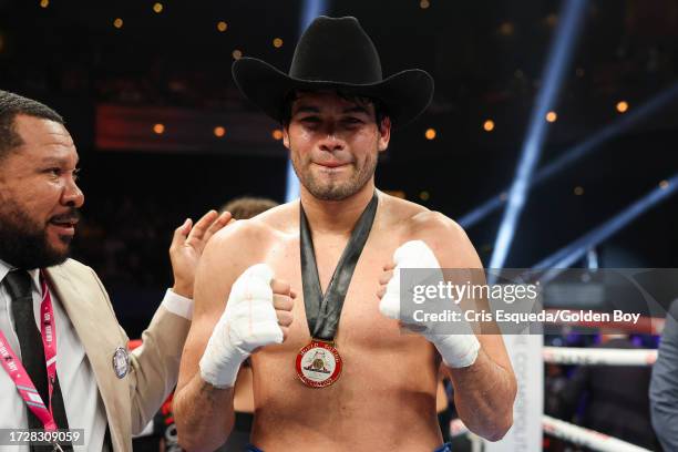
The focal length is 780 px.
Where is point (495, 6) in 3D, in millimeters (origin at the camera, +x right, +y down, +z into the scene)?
(2090, -2932, 10359)

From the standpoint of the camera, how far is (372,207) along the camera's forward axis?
184cm

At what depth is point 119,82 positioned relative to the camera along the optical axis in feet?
29.7

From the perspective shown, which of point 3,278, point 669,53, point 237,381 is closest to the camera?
point 3,278

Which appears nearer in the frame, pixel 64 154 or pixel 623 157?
pixel 64 154

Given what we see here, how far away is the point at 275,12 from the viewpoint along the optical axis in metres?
9.82

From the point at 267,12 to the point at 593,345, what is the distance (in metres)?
7.41

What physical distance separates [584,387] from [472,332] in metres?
2.06

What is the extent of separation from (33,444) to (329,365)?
60cm

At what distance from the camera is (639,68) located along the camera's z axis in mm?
9500

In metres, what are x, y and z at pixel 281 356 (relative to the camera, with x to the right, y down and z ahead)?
(-0.12, 0.28, 1.69)

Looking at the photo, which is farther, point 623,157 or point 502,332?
point 623,157

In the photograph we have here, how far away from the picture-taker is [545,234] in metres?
10.8

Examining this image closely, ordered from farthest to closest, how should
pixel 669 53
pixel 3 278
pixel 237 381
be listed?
pixel 669 53 → pixel 237 381 → pixel 3 278

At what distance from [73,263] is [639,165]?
856 cm

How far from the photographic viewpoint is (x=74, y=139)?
8.38 metres

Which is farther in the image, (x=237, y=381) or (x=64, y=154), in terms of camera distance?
(x=237, y=381)

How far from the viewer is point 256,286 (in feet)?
4.53

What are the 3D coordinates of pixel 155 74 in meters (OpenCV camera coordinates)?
(-2.20, -1.81, 9.30)

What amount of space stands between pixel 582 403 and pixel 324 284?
6.71 ft

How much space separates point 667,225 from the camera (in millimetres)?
9898

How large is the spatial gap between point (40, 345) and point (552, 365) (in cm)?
334

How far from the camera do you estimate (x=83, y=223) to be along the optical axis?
28.6ft
